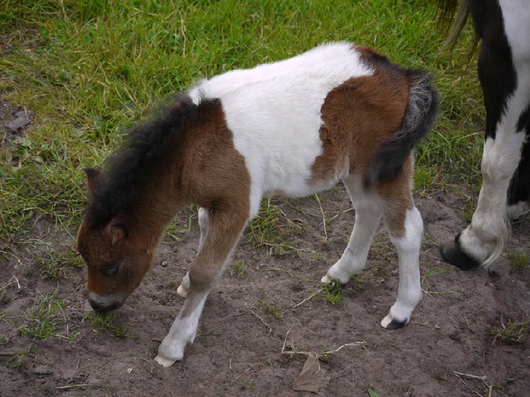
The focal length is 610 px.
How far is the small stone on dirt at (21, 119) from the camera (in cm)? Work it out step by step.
Edge pixels: (29, 110), (11, 131)
Physical size: about 21.5 cm
Size in pixels = sqrt((29 - 11)^2 + (131 - 110)^2) = 28 px
Distance = focal length * physical size / size in pixels = 610 * 21.5 / 28 = 468.4 cm
